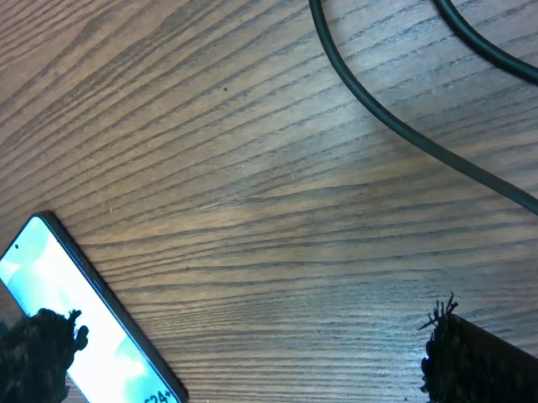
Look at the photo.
1. Tell me whether the phone sits left of the fingers.
[A] Yes [B] No
A
2. For the phone, give the up-or-down offset from the gripper's boresight in the wrist image.
[A] 5.3 in down [B] 5.3 in up
A
3. What's the distance to the phone from the camera position?
[A] 9.4 in [B] 30.5 in [C] 54.8 in [D] 17.0 in
A
